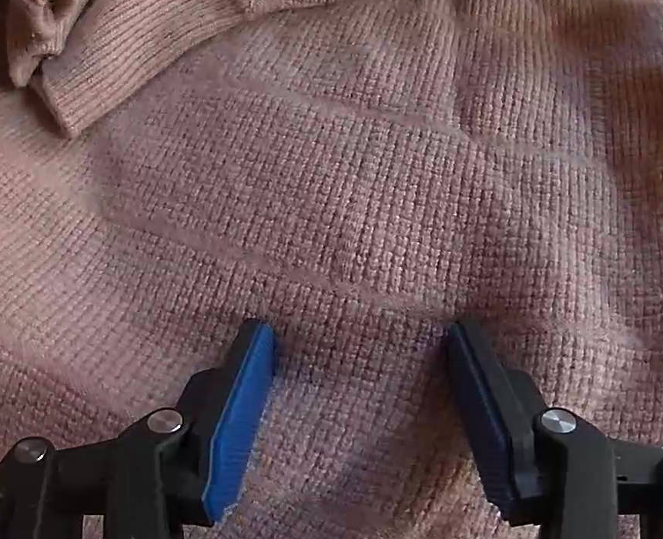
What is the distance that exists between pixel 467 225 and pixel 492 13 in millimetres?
102

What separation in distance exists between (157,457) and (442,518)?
0.225 feet

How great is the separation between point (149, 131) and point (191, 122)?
0.69 inches

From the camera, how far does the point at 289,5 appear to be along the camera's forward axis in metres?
0.179

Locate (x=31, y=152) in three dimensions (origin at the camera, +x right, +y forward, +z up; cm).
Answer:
(-12.1, 16.0, 4.3)

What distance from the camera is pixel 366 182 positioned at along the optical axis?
0.144 metres

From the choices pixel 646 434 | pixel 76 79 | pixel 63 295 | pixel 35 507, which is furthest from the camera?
pixel 76 79

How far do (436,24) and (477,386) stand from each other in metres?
0.145

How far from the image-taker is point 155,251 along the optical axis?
0.472 feet

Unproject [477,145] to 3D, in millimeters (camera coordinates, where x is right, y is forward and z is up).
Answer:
(48, 146, 40)

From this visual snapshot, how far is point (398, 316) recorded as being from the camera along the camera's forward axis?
127 millimetres

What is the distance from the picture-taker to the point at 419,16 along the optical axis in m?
0.172

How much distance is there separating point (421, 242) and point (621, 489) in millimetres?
88

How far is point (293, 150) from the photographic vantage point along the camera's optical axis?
15.0 cm

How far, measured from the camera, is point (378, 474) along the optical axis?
110 millimetres

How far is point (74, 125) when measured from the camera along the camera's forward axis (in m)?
0.162

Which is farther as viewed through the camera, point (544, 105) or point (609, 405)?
point (544, 105)

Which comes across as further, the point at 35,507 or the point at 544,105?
the point at 544,105

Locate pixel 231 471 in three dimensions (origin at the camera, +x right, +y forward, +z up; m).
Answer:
(-0.019, 0.082, -0.038)

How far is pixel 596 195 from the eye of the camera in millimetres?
136

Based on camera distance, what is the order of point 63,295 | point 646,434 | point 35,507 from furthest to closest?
point 63,295 > point 646,434 > point 35,507

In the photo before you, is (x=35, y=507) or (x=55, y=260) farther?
(x=55, y=260)

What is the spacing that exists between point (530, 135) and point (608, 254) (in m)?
0.049
